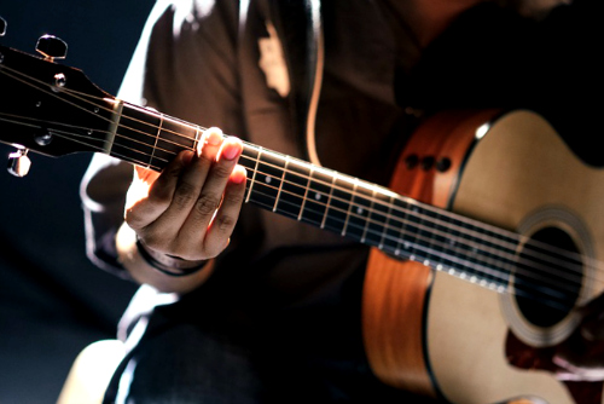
In this image, is the guitar neck at (x=334, y=201) narrower than 20 millimeters? Return a boolean.
Answer:
False
Tell me which is bigger: the guitar sound hole at (x=547, y=277) or the guitar neck at (x=334, y=201).
Answer:
The guitar neck.
For the log: distance between the guitar fret at (x=292, y=189) and the guitar neck at (x=334, y=201)?
Answer:
46 millimeters.
